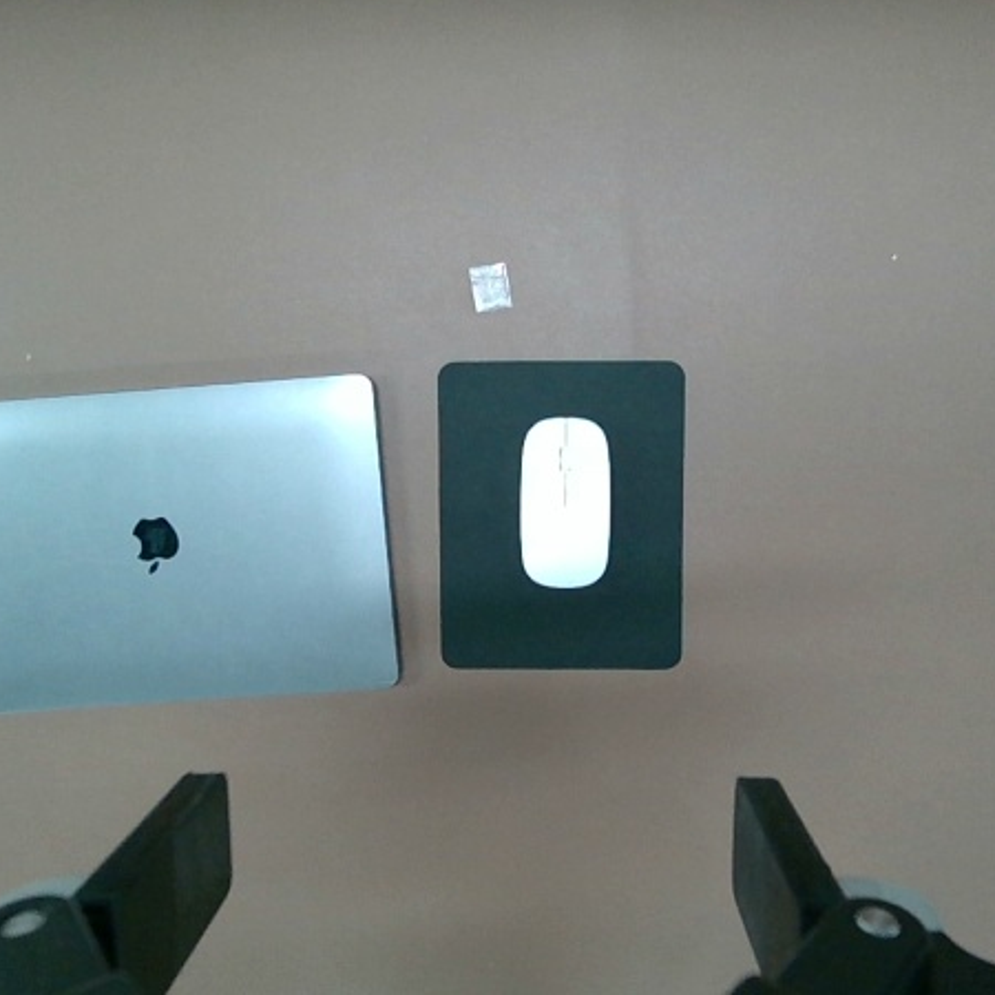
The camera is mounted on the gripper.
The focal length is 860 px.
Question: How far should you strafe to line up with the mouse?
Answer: 1.1 inches right.

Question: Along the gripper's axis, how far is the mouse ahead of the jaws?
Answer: Roughly 15.9 inches ahead of the tips.

